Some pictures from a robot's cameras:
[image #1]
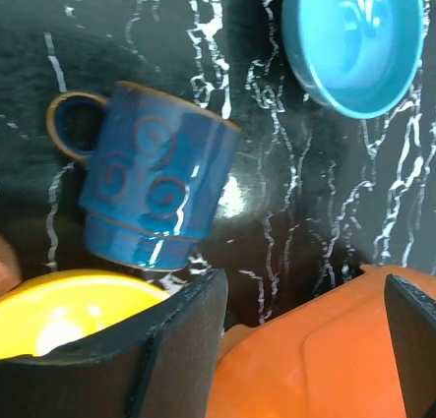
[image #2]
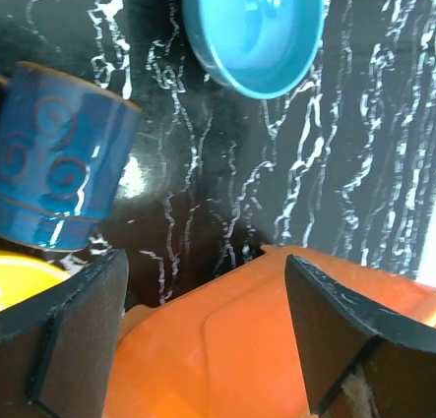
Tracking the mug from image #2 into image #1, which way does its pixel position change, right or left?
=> right
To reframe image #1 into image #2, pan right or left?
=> right
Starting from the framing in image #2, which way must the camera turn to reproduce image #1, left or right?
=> left
